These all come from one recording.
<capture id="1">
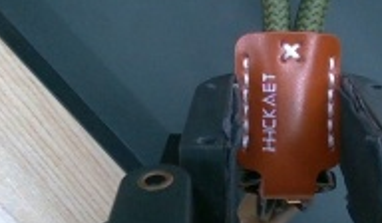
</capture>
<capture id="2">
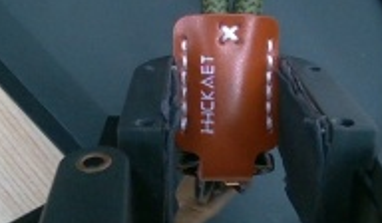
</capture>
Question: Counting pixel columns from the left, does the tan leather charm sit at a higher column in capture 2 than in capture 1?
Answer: No

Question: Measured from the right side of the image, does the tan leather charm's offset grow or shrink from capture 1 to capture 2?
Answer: Grow

